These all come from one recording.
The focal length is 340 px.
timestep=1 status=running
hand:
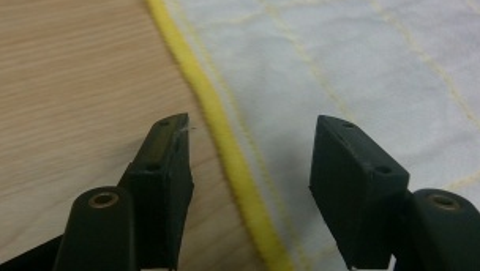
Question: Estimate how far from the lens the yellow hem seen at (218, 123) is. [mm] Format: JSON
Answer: {"result_mm": 120}

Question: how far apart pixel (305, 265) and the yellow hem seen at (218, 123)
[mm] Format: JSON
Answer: {"result_mm": 53}

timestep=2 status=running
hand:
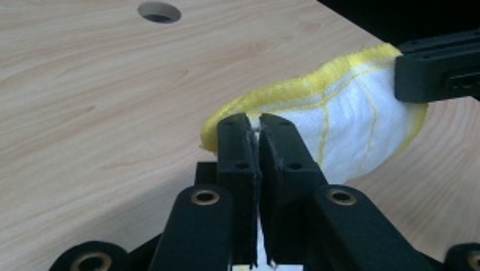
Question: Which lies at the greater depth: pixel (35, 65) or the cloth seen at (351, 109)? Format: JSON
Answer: {"result": "pixel (35, 65)"}

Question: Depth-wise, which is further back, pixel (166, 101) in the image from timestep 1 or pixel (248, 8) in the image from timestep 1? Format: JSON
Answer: {"result": "pixel (248, 8) in the image from timestep 1"}

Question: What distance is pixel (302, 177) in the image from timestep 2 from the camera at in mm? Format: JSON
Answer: {"result_mm": 76}

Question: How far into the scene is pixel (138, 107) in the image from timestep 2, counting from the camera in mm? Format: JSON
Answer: {"result_mm": 278}

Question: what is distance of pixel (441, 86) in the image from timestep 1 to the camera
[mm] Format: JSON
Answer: {"result_mm": 140}

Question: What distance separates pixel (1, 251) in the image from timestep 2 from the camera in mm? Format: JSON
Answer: {"result_mm": 179}

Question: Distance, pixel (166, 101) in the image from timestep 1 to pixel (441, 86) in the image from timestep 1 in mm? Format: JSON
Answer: {"result_mm": 108}

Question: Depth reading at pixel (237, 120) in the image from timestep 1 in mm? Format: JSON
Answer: {"result_mm": 122}

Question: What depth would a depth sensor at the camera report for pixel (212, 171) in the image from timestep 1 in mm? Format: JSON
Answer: {"result_mm": 112}

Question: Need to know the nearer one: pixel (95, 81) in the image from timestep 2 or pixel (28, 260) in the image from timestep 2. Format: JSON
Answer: {"result": "pixel (28, 260) in the image from timestep 2"}

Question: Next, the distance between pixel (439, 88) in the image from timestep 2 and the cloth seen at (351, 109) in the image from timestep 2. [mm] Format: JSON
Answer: {"result_mm": 49}

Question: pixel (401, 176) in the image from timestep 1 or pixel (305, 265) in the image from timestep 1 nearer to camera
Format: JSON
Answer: {"result": "pixel (401, 176) in the image from timestep 1"}

